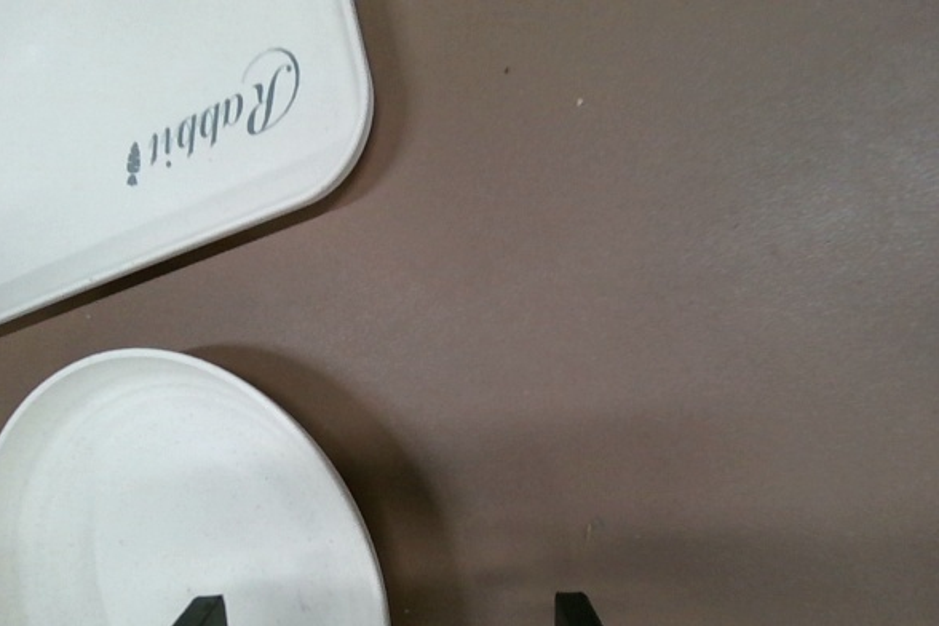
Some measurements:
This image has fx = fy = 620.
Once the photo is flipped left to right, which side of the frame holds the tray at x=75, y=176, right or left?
right

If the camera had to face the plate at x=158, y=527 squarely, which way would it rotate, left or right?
left

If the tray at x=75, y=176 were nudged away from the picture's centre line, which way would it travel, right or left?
left

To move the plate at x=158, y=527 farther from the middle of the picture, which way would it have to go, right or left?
left

